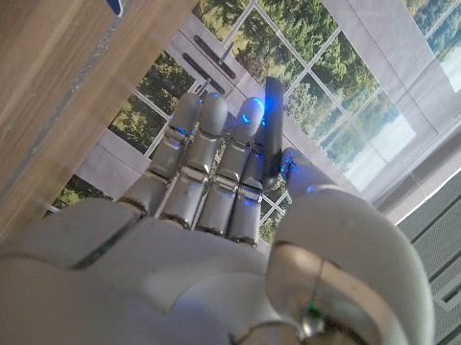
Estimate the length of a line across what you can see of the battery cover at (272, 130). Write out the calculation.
Actual size ≈ 6.3 cm
Edges: (271, 188), (274, 78)
Size in pixels = sqrt((274 - 271)^2 + (188 - 78)^2) = 110 px
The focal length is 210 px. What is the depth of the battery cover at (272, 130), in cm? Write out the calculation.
Depth = focal length * actual size / size in pixels = 210 * 6.3 / 110 = 12.0 cm
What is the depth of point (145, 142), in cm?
55.4
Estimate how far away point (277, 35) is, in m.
0.522
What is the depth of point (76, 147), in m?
0.424
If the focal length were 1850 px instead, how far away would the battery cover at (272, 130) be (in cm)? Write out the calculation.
Depth = focal length * actual size / size in pixels = 1850 * 6.3 / 110 = 106.0 cm
